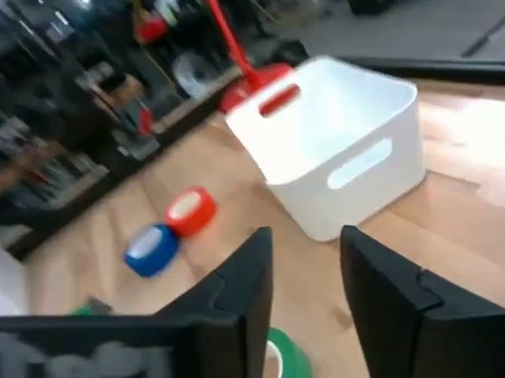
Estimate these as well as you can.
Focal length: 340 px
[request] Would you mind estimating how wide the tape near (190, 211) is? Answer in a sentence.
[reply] Width-wise, the tape near (190, 211) comes in at 6 centimetres.
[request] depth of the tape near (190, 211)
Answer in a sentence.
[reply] The estimated depth of the tape near (190, 211) from the camera is 39 centimetres.
